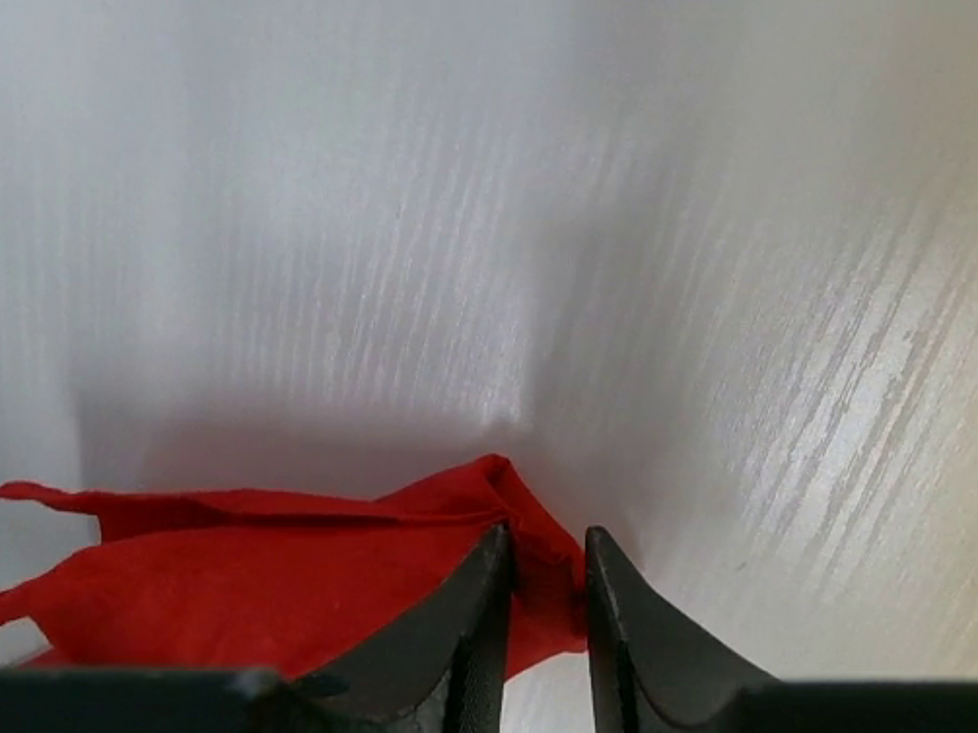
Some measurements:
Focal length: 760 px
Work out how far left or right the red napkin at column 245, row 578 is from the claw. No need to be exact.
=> Left by 0.07 meters
